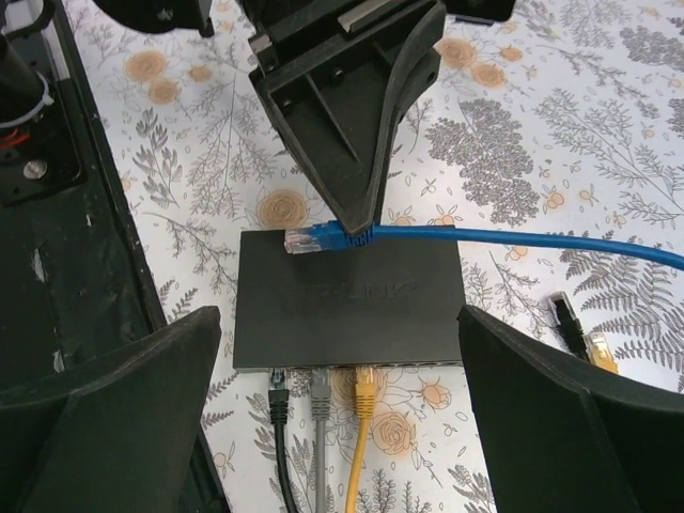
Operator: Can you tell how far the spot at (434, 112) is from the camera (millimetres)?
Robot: approximately 382 millimetres
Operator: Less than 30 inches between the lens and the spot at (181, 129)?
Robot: yes
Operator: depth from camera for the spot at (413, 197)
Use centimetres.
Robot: approximately 34.8 centimetres
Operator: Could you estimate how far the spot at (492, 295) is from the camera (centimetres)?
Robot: approximately 31.6 centimetres
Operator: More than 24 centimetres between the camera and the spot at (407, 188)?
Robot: yes
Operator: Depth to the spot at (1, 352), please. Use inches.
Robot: approximately 11.8 inches
